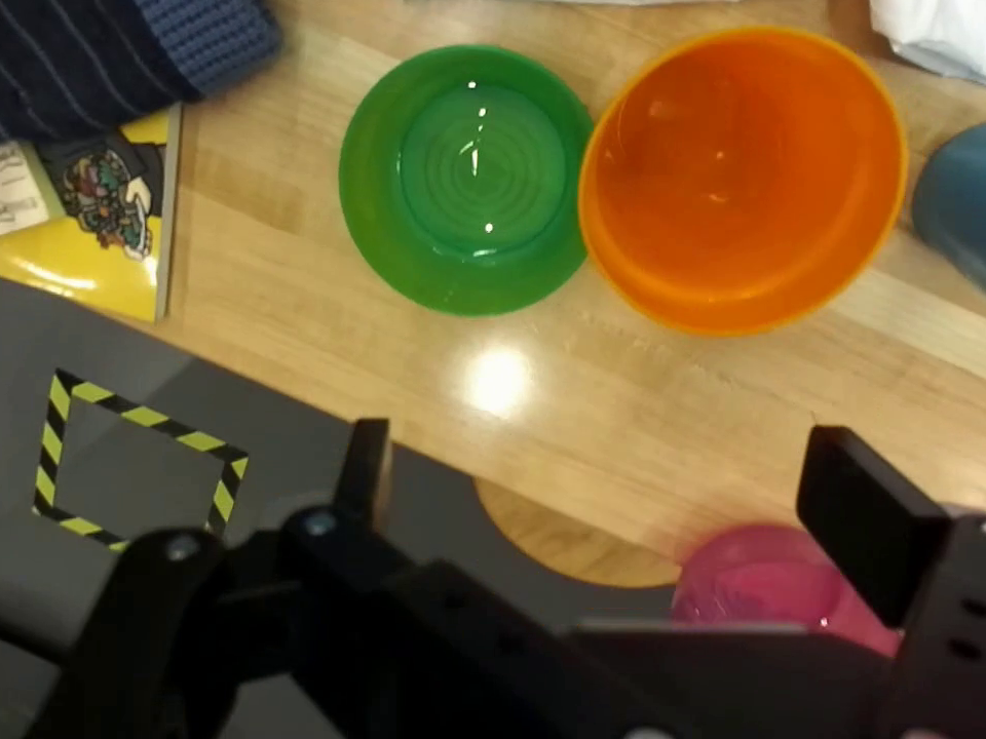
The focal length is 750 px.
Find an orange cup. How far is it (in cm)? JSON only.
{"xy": [743, 170], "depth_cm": 33.4}
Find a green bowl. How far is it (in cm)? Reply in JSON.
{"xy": [468, 129], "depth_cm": 36.4}
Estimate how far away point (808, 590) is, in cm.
44.5
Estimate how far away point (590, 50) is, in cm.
34.3
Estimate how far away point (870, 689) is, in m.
0.08
